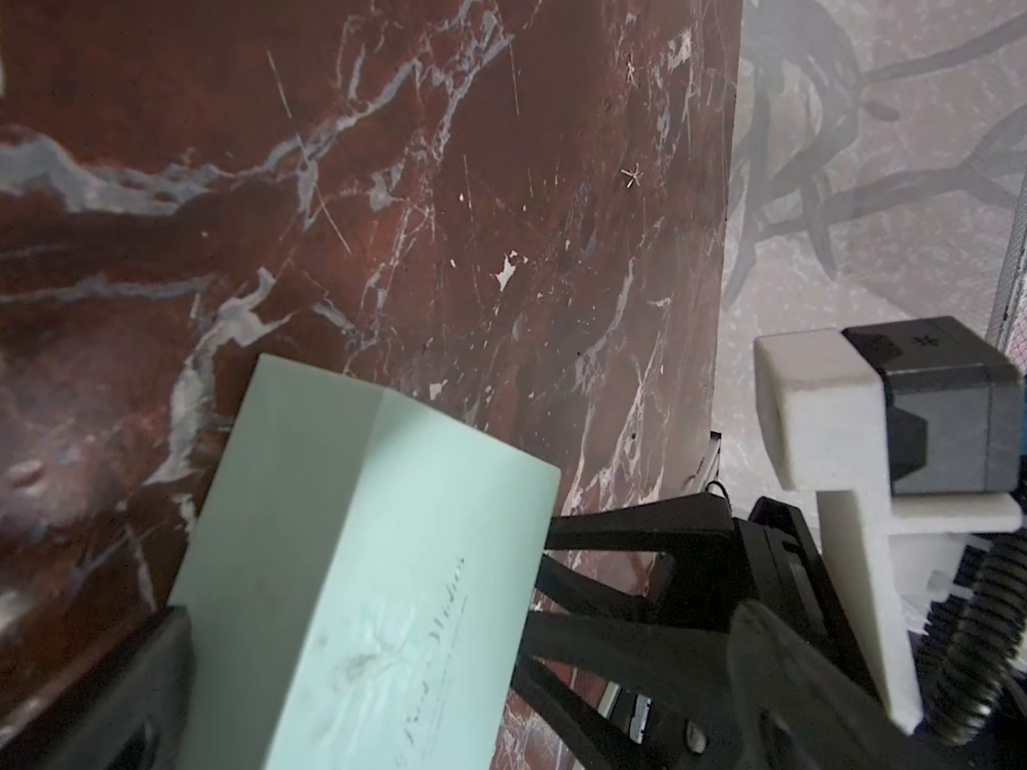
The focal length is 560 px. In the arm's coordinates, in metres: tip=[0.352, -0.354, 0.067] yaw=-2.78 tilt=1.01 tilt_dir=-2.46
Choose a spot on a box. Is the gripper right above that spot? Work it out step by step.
Box: pixel (355, 596)
Spot straight below the gripper: (391, 599)
Gap right in the image ~ -0.008 m
Gap up in the image ~ 0.005 m
Image right, in the arm's axes = (cos(yaw), sin(yaw)) = (cos(-2.78), sin(-2.78)) = (-0.935, -0.354)
Image up, in the arm's axes = (-sin(yaw), cos(yaw)) = (0.354, -0.935)
Move = gap right * image right + gap up * image up = -0.008 * (-0.935, -0.354) + 0.005 * (0.354, -0.935) = (0.009, -0.002) m
Goal = tip + move = (0.352, -0.354) + (0.009, -0.002) = (0.361, -0.356) m
Distance to move = sqrt(0.009**2 + (-0.002)**2) = 0.009 m
Lined up (within 0.02 m)? 0.009 < 0.02, so yes
